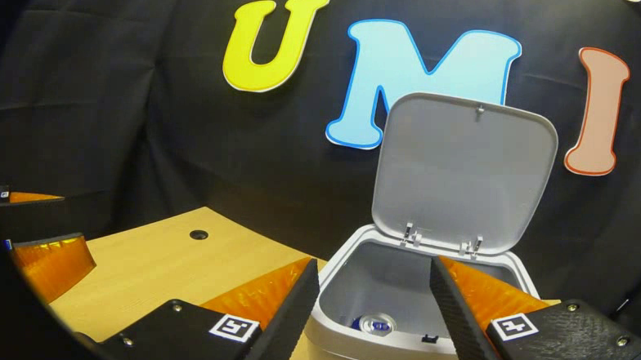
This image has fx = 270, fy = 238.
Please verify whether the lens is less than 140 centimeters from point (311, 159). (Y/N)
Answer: Y
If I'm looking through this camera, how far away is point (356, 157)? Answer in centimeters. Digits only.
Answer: 49.6
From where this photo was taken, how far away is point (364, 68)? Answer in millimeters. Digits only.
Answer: 439
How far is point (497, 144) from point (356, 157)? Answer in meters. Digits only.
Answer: 0.305
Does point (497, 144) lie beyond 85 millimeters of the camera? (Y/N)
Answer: Y
